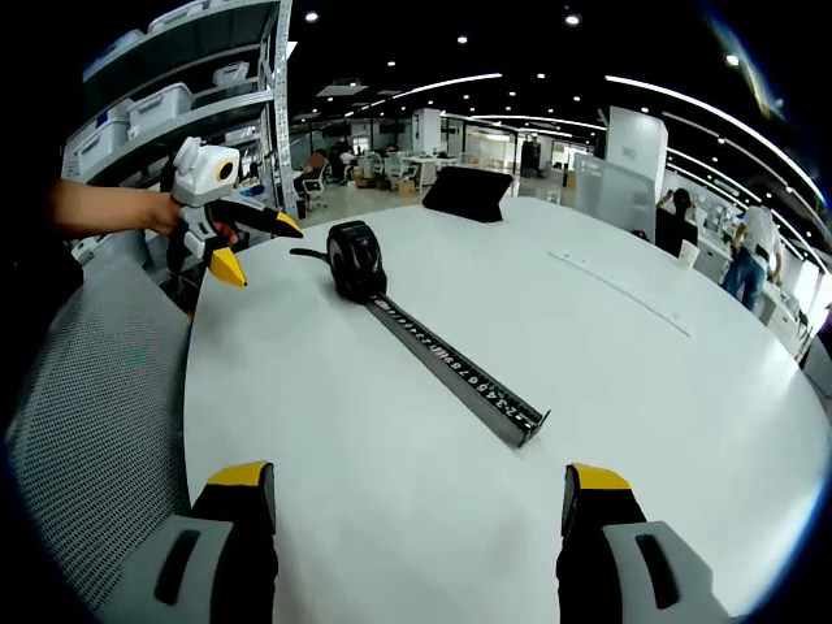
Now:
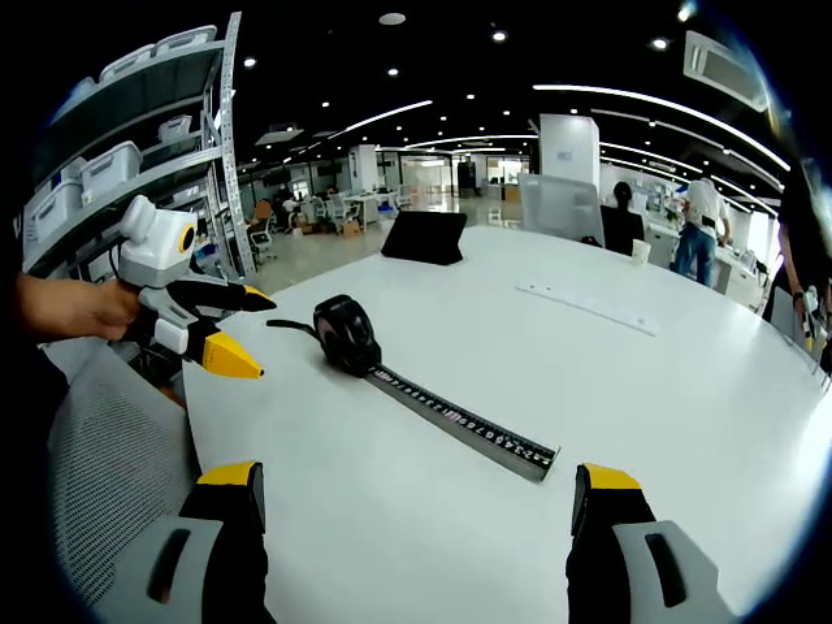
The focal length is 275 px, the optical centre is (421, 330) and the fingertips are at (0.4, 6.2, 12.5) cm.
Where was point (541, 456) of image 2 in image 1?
[525, 417]
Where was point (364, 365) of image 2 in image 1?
[366, 292]
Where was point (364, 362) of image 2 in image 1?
[366, 288]
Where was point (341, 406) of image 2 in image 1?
[333, 327]
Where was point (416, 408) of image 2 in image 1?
[406, 341]
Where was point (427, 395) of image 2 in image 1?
[419, 328]
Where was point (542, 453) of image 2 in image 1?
[527, 414]
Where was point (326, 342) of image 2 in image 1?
[335, 266]
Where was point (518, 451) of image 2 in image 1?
[500, 405]
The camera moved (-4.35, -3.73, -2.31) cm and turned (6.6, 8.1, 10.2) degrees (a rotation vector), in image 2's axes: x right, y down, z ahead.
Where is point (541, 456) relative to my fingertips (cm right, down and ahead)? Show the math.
Match in image 1: (525, 417)
Lens distortion: too large to triangulate
Depth ≈ 20.4 cm
Right of the camera ≈ 10.4 cm
Down from the camera ≈ 11.0 cm
Offset = (right, down, depth) - fingertips = (10.4, 11.0, 20.4) - (0.4, 6.2, 12.5) = (10.0, 4.8, 7.9) cm
Between the fingers? no
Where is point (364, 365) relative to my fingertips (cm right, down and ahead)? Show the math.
Match in image 1: (366, 292)
Lens distortion: small
With the camera's turn undone = (366, 292) rotated by (-6.6, -8.1, -10.2) degrees = (322, 337)
Shift in x = 322 - 364 = -42 px
Pixels from centre = 322 - 421 = -99 px
Depth = (focal length × move right - pixels from centre × move ahead) / shift = (275 × (-4.35) - (-99) × (-2.31)) / (-42) = (-1196.25 - 228.69) / (-42) = -1424.94 / (-42) = 33.9 cm
Right of the camera ≈ -7.1 cm
Down from the camera ≈ 4.5 cm
Offset = (right, down, depth) - fingertips = (-7.1, 4.5, 33.9) - (0.4, 6.2, 12.5) = (-7.5, -1.7, 21.4) cm
Between the fingers? no
